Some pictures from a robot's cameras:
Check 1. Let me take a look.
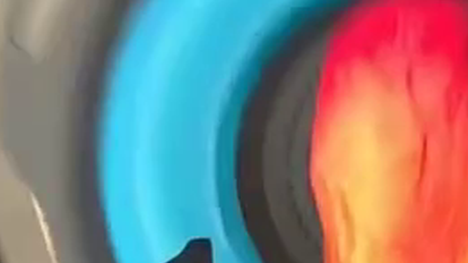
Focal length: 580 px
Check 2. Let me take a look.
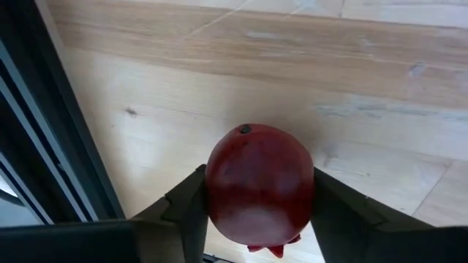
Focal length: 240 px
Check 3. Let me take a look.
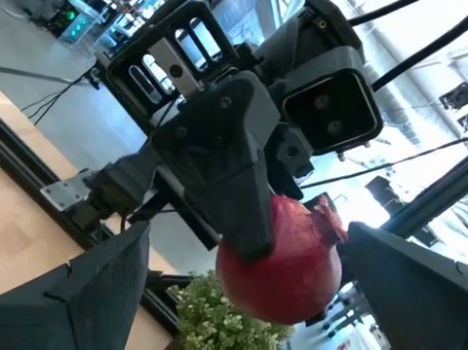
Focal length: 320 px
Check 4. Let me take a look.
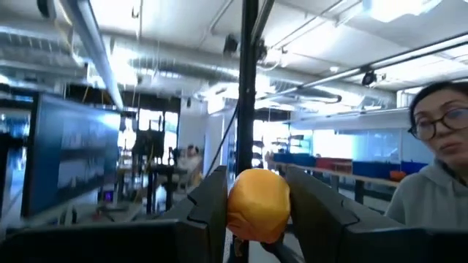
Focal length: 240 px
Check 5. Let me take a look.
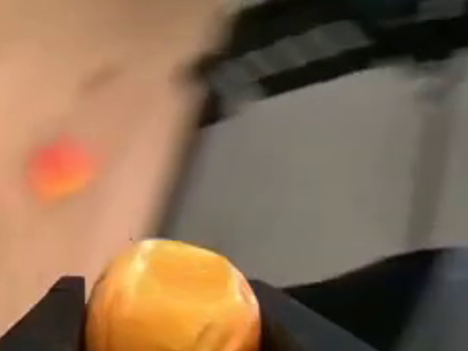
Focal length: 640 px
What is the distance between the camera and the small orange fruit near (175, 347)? Approximately 8.5 cm.
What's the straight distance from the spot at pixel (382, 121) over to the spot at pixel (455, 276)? Approximately 187.8 cm.
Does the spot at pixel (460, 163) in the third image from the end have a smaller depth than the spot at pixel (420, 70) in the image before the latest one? Yes.
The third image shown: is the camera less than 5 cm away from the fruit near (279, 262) No.
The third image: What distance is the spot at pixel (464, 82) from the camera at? Approximately 343.7 cm.
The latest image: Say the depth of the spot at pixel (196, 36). Approximately 53.5 cm.
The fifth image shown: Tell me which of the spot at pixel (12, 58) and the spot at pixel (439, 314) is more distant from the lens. The spot at pixel (439, 314).
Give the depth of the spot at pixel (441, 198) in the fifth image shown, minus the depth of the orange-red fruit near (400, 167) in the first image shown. 245.2 cm.
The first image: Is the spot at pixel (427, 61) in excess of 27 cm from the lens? No.
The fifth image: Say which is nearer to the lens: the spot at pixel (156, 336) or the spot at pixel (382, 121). The spot at pixel (156, 336).
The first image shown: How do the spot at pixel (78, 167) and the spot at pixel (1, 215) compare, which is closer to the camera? The spot at pixel (78, 167).
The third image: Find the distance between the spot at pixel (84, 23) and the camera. Approximately 445.0 cm.
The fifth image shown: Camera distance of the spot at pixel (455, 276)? Approximately 58.0 cm.
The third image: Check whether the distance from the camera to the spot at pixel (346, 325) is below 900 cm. Yes.
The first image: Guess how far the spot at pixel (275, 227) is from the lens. Approximately 23.3 cm.
